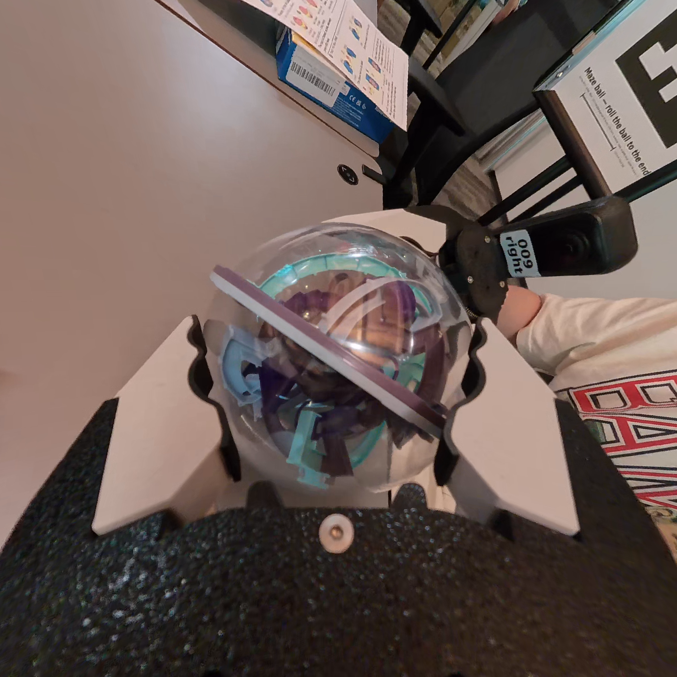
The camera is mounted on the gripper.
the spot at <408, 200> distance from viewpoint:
95.8cm.
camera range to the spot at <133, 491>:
6.0cm.
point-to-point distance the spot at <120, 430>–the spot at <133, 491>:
2.0cm.
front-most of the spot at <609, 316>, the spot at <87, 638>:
The spot at <87, 638>.
